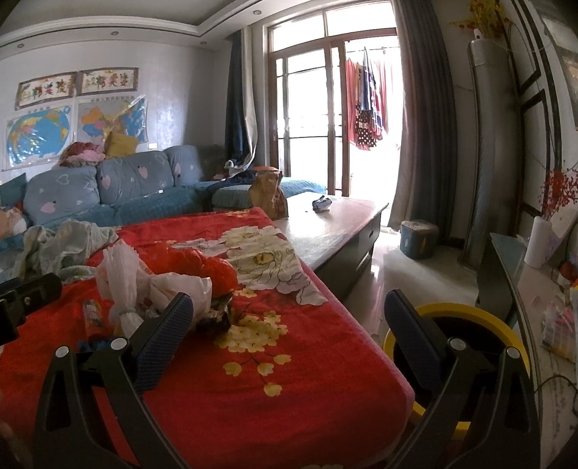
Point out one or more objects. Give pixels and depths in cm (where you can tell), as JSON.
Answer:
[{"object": "glass-topped stand", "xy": [514, 279]}, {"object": "brown paper bag", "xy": [267, 195], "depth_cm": 115.1}, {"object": "bare wooden tabletop", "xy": [331, 226], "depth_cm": 111.5}, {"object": "small blue wrapper", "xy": [321, 204], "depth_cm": 136.0}, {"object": "yellow-rimmed bin", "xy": [476, 313], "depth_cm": 31.5}]

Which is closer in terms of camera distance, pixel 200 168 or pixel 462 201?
pixel 462 201

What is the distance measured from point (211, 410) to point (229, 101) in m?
3.160

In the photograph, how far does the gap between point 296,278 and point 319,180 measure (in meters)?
2.487

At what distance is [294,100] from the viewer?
2561 mm

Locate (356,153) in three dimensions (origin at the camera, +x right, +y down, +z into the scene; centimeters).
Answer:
(85.3, -102.6, 276.3)

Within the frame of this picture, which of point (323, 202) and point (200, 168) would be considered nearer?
point (323, 202)

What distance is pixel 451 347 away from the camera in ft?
0.204

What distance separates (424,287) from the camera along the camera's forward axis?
1266mm

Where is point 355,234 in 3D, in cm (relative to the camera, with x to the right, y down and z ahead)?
(30.4, 0.0, 103.9)

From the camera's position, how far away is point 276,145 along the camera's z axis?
112.18 inches

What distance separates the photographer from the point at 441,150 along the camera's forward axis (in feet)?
4.991

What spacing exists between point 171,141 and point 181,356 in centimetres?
332.2

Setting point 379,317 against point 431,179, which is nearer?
point 379,317

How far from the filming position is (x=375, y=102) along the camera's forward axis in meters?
2.357

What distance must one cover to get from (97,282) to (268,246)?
334mm

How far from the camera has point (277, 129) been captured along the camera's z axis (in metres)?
2.780

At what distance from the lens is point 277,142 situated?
2835 mm
